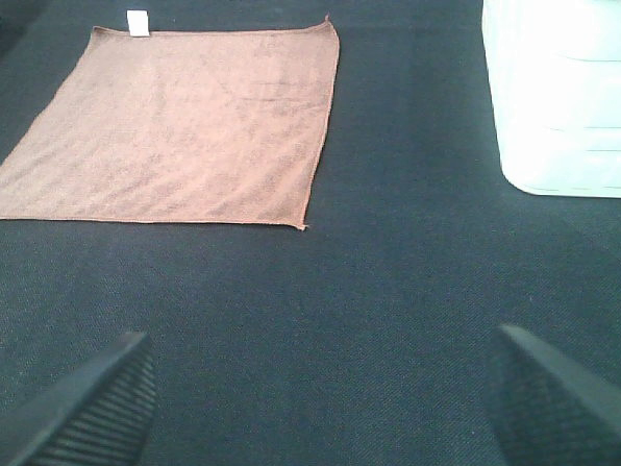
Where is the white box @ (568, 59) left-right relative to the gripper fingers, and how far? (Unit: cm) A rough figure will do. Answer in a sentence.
The off-center distance of the white box @ (568, 59) from the gripper centerline is 19cm to the right.

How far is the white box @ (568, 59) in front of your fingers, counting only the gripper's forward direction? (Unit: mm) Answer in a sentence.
Ignoring sideways offset, the white box @ (568, 59) is ahead of the fingertips along the tool axis by 290mm.

